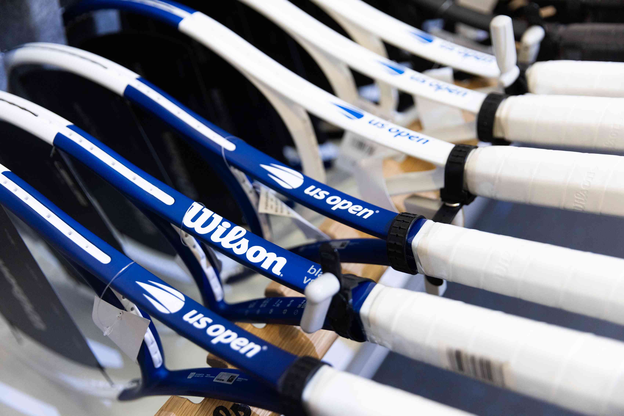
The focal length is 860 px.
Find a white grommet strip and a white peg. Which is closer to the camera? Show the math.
White grommet strip: pixel (117, 166), depth ≈ 58.0 cm
White peg: pixel (318, 301), depth ≈ 47.4 cm
Depths: 47.4 < 58.0
Answer: white peg
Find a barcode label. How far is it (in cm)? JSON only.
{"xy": [476, 367], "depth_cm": 46.3}
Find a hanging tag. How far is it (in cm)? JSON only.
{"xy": [287, 211], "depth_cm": 62.4}
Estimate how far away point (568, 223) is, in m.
0.744
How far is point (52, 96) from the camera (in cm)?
72.3
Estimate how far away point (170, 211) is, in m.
0.557
